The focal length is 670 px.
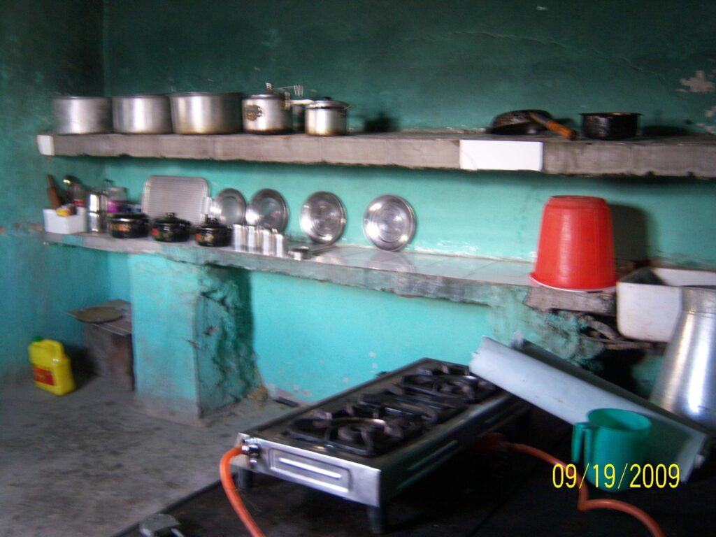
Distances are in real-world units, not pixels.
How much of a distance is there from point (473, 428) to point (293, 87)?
2.57 metres

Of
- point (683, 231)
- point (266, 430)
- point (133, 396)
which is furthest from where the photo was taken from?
point (133, 396)

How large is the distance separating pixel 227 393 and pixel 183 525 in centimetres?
277

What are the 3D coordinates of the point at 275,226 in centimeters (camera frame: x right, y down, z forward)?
(-49, -25, 398)

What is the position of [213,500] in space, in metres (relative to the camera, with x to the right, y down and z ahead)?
(-0.33, 0.53, 1.53)

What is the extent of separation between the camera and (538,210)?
3129 millimetres

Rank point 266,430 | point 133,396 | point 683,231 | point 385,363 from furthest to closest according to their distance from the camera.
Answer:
point 133,396
point 385,363
point 683,231
point 266,430

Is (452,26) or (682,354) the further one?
(452,26)

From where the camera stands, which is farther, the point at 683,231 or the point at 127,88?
the point at 127,88

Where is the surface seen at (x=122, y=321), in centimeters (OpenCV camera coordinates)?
(-162, 36, 458)

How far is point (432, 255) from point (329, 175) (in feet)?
2.54

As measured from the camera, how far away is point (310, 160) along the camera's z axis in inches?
129

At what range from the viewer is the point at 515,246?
3.22 metres

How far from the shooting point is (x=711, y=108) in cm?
268

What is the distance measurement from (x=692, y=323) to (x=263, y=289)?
2797 millimetres

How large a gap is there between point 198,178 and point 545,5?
236 cm

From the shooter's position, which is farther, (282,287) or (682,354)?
(282,287)

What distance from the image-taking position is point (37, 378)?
4.55 metres

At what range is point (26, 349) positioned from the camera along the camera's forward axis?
4.57m

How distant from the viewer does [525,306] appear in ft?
9.05

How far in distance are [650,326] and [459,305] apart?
1.15 meters

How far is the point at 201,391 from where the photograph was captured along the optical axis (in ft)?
13.1

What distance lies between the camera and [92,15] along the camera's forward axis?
4582 millimetres
